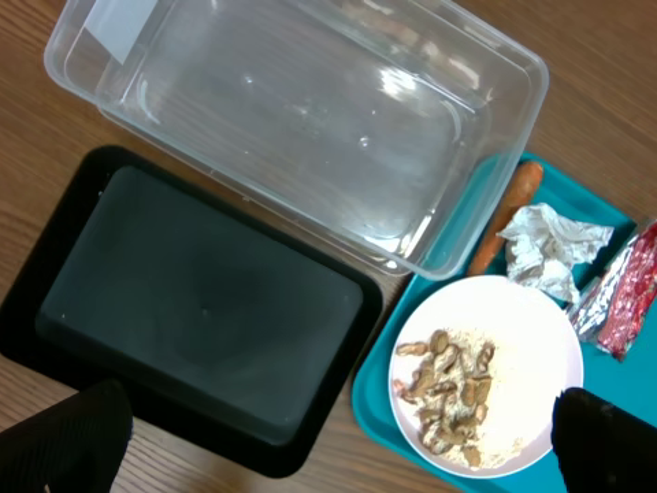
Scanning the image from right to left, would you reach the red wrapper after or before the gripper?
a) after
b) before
b
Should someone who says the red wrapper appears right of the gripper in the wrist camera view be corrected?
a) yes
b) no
b
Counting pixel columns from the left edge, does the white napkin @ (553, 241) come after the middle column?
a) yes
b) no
a
